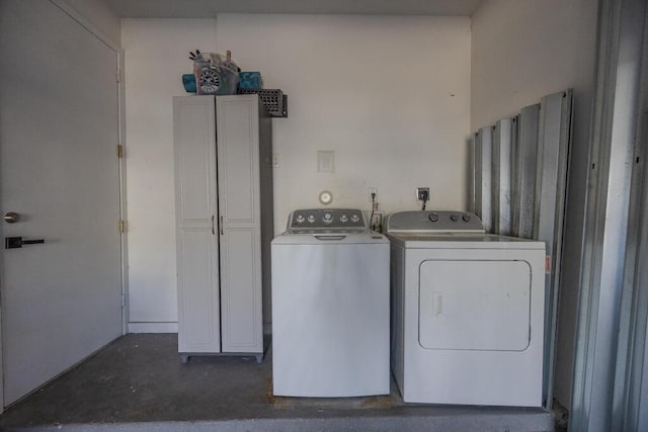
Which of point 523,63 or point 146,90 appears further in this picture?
point 146,90

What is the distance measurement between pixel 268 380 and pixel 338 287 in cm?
81

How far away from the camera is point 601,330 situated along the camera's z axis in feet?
3.77

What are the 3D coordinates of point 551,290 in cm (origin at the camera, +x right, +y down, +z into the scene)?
(118, 39, 142)

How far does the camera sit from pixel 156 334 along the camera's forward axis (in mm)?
2406

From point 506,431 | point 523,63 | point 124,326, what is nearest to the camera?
point 506,431

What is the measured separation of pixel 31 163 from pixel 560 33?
3083 mm

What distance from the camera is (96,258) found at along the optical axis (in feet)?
6.85

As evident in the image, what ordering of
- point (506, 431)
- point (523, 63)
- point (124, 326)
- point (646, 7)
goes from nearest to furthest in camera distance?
point (646, 7) → point (506, 431) → point (523, 63) → point (124, 326)

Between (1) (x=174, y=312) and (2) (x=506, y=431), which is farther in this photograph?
(1) (x=174, y=312)

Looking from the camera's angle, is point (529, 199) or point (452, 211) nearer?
point (529, 199)

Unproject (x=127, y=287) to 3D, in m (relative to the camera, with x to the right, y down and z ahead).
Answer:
(-1.73, 0.63, 2.39)

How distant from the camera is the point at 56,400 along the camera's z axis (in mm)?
1556

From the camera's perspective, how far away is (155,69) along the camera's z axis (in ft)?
7.83

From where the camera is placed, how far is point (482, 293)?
4.59 ft

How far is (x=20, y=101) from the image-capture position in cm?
157

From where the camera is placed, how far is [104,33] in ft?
7.13

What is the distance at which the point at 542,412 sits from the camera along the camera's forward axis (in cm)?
140

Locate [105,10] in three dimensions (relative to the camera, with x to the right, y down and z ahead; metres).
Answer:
(-1.76, -1.66, 2.20)

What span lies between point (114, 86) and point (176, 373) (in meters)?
2.32

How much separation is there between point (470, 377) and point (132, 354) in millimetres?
2309

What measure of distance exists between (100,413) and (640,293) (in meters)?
2.56

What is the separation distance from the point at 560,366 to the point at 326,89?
8.02 ft
